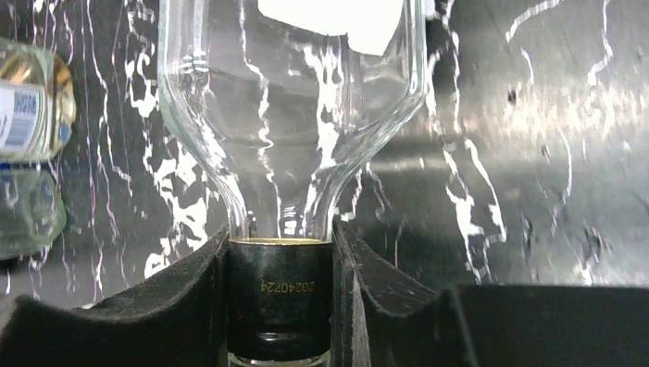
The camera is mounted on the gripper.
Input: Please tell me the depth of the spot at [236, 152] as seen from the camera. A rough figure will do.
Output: 10 cm or so.
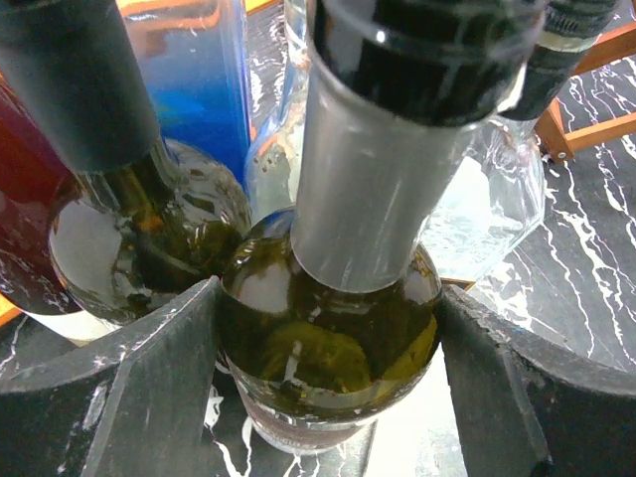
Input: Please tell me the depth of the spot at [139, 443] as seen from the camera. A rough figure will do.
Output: 9 cm or so.
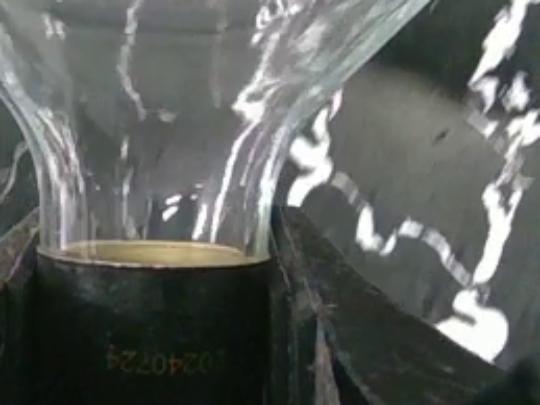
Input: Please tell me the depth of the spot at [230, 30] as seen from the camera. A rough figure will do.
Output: 10 cm or so.
